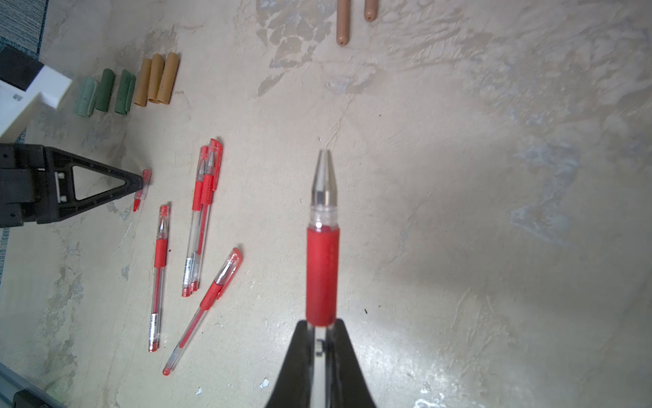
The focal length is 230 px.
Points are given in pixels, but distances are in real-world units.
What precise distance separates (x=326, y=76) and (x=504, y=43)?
0.438 ft

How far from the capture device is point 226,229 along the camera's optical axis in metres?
0.239

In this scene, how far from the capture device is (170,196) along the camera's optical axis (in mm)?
274

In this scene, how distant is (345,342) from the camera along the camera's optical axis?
81 mm

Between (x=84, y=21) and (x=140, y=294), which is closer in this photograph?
(x=140, y=294)

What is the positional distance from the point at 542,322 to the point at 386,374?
4.04 inches

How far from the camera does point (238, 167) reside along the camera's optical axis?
241mm

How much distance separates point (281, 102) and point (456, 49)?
152 mm

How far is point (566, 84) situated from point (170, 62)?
38.0cm

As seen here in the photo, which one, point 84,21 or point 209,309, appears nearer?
point 209,309

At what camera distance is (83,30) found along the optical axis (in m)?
0.400

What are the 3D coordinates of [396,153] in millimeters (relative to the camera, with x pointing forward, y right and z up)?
(186, 55, 37)

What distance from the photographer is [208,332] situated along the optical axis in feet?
0.767

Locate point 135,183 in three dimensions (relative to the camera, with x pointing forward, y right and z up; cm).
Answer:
(27.2, -22.6, 2.3)

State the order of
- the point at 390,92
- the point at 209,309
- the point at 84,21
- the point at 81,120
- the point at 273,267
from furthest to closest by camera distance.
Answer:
the point at 84,21 → the point at 81,120 → the point at 209,309 → the point at 273,267 → the point at 390,92

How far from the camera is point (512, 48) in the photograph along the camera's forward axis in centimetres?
16.5

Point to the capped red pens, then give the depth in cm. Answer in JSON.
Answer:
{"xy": [158, 279], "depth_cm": 25.8}

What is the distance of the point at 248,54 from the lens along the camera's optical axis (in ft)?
0.829
